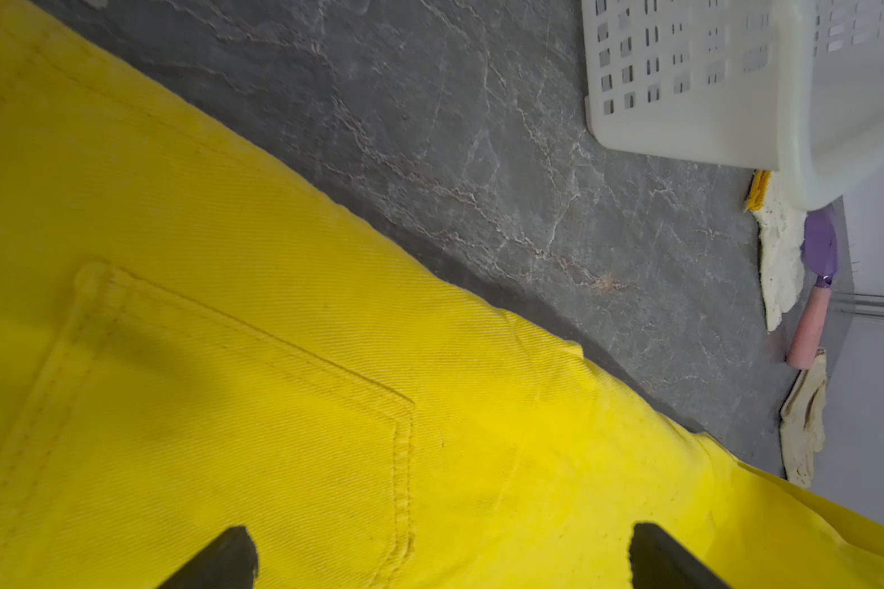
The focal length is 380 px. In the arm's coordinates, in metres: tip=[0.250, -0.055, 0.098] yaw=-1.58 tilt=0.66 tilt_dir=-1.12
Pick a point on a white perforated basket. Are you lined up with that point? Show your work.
White perforated basket: at (797, 88)
Spot straight below the gripper: (331, 441)
Error right in the image: about 0.125 m
Error up in the image: about 0.116 m
Image right, in the arm's axes = (cos(yaw), sin(yaw)) = (cos(-1.58), sin(-1.58)) = (-0.009, -1.000)
Image up, in the arm's axes = (-sin(yaw), cos(yaw)) = (1.000, -0.009)
Move = error right * image right + error up * image up = 0.125 * (-0.009, -1.000) + 0.116 * (1.000, -0.009) = (0.115, -0.126) m
New position = tip + move = (0.250, -0.055) + (0.115, -0.126) = (0.365, -0.181) m
Length of the move = sqrt(0.115^2 + (-0.126)^2) = 0.171 m
Lined up (within 0.02 m)? 0.171 >= 0.02, so no
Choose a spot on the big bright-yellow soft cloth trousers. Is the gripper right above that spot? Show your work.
Big bright-yellow soft cloth trousers: at (174, 358)
Spot straight below the gripper: (331, 441)
Error right in the image: about -0.047 m
Error up in the image: about 0.039 m
Image right, in the arm's axes = (cos(yaw), sin(yaw)) = (cos(-1.58), sin(-1.58)) = (-0.009, -1.000)
Image up, in the arm's axes = (-sin(yaw), cos(yaw)) = (1.000, -0.009)
Move = error right * image right + error up * image up = -0.047 * (-0.009, -1.000) + 0.039 * (1.000, -0.009) = (0.039, 0.047) m
New position = tip + move = (0.250, -0.055) + (0.039, 0.047) = (0.289, -0.008) m
Length of the move = sqrt(0.039^2 + 0.047^2) = 0.061 m
Lined up (within 0.02 m)? 0.061 >= 0.02, so no
